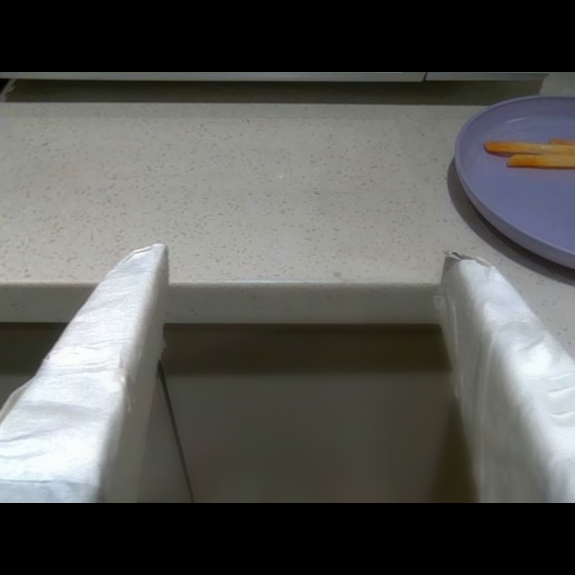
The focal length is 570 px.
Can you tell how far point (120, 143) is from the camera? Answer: Roughly 439 millimetres
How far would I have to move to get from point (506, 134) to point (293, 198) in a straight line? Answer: Roughly 177 millimetres
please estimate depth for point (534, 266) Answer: Roughly 354 millimetres
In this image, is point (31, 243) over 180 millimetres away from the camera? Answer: Yes
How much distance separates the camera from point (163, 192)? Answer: Roughly 397 millimetres
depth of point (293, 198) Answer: Roughly 385 millimetres
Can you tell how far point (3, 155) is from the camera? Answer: Roughly 435 millimetres
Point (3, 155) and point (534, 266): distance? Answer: Roughly 395 millimetres
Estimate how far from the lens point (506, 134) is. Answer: Roughly 436 millimetres
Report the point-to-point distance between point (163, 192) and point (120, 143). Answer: Roughly 76 millimetres
